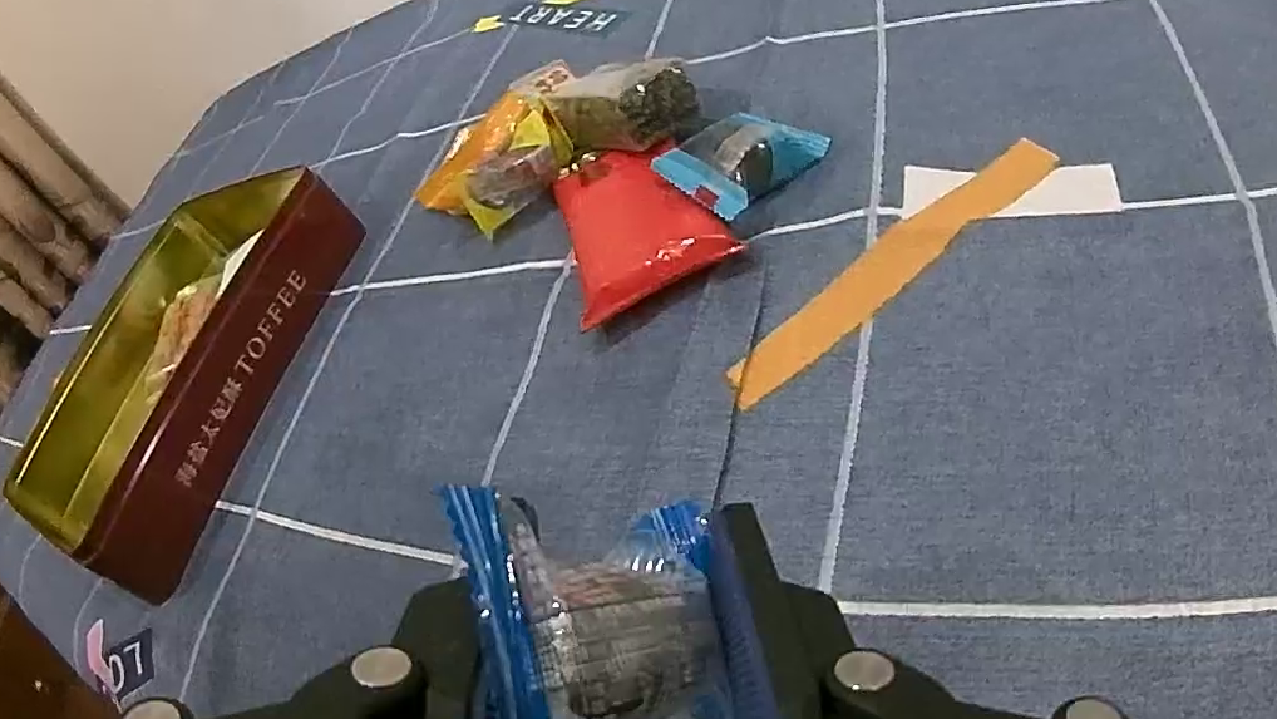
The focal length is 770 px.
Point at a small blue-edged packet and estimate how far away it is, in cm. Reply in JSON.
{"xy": [728, 166], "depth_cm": 26.2}
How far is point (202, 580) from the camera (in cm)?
29.1
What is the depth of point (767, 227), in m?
0.266
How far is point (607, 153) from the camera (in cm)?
32.3
